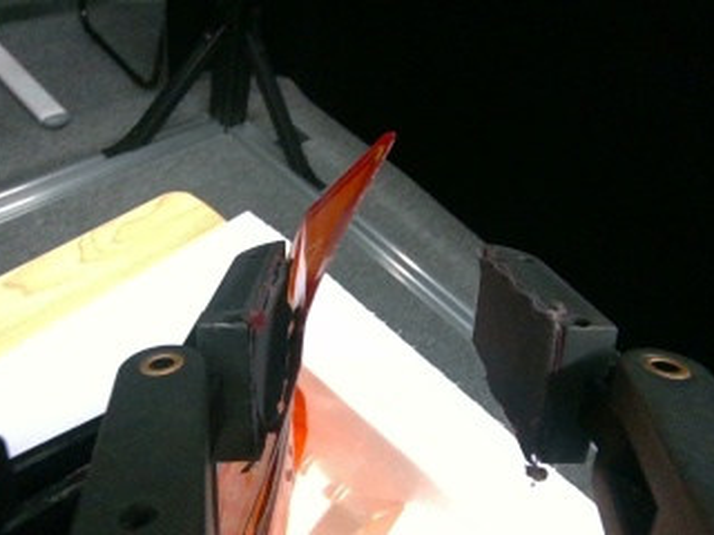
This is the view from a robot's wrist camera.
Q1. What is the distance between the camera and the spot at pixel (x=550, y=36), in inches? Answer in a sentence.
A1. Seen from the camera, the spot at pixel (x=550, y=36) lies at a depth of 38 inches.

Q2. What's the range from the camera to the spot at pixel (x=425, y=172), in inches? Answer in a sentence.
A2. Measured from the camera, the spot at pixel (x=425, y=172) is 53 inches away.

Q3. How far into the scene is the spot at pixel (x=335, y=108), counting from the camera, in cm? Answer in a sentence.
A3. Along the camera's viewing axis, the spot at pixel (x=335, y=108) is 143 centimeters out.

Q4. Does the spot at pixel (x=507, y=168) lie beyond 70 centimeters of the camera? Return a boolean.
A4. true

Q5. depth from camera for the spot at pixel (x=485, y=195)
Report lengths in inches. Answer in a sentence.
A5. From where the picture was taken, the spot at pixel (x=485, y=195) is about 49 inches away.

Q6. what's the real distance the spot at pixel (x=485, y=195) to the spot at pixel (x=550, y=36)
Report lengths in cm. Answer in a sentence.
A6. In the real scene, the spot at pixel (x=485, y=195) and the spot at pixel (x=550, y=36) are separated by 40 centimeters, point to point.

